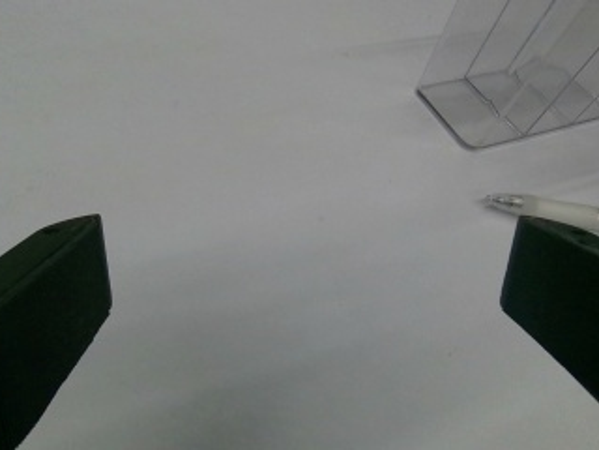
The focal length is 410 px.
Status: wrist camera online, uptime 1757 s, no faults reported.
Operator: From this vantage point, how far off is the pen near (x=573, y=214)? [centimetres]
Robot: 21.4
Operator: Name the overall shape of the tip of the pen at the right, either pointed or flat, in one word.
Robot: Pointed
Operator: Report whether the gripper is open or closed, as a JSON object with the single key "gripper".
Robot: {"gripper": "open"}
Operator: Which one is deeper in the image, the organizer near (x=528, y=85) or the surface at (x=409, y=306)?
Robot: organizer near (x=528, y=85)
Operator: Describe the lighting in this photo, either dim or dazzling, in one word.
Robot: Dim
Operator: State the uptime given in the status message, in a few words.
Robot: 1757 s
